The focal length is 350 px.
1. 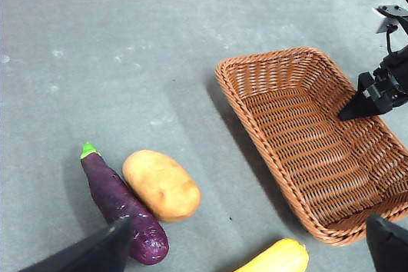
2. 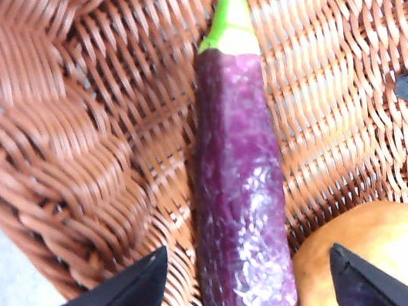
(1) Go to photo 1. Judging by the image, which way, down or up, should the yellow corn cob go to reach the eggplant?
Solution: up
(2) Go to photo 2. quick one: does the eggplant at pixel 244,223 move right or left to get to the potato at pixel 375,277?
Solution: right
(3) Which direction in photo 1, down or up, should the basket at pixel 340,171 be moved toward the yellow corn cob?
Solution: down
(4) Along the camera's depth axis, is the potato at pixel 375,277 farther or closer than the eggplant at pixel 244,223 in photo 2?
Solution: closer
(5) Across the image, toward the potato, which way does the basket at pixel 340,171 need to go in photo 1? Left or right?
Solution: left
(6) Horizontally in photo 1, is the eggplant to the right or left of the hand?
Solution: left
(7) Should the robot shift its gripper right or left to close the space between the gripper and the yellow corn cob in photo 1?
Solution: right
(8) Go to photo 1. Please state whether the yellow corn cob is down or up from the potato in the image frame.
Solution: down
